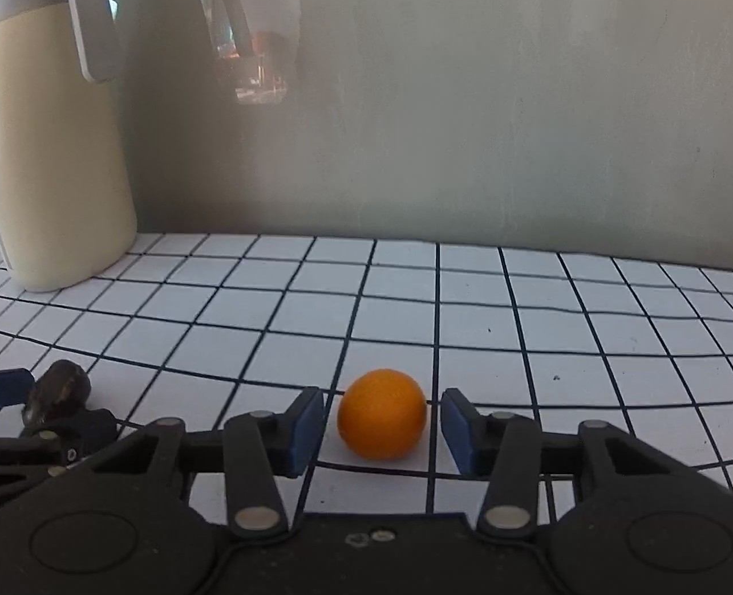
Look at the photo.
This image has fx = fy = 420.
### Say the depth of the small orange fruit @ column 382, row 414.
About 14.6 cm.

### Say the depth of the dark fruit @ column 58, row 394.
About 14.7 cm.

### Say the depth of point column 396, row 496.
About 14.5 cm.

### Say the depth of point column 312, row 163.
About 32.9 cm.

